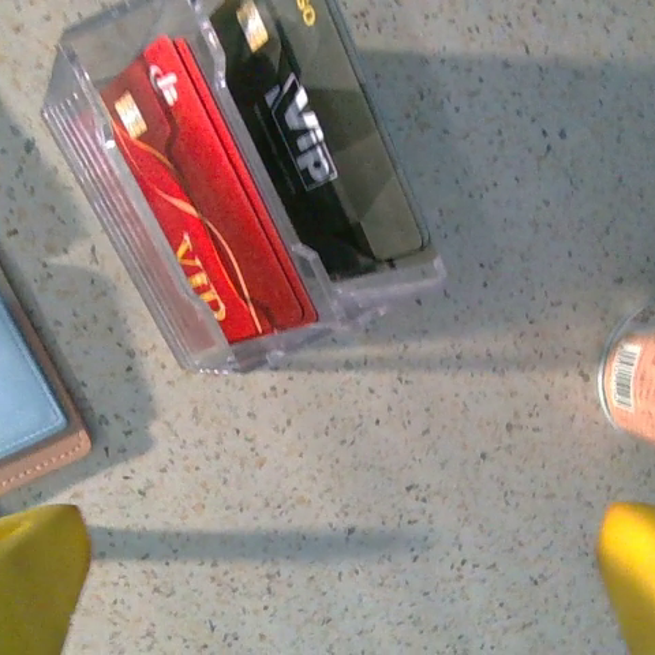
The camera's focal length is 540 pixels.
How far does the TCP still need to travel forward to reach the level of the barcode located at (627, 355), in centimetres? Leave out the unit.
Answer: 13.9
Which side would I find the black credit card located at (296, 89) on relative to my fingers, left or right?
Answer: left
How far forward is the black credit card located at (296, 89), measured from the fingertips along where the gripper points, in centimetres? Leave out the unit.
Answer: 9.8
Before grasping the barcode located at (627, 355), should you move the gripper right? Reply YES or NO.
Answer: YES
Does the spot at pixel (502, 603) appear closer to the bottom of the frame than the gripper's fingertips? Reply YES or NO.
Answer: YES
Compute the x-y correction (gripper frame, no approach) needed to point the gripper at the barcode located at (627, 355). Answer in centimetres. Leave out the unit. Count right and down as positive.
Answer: [12.8, 4.1]
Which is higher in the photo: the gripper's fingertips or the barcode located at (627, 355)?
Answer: the barcode located at (627, 355)
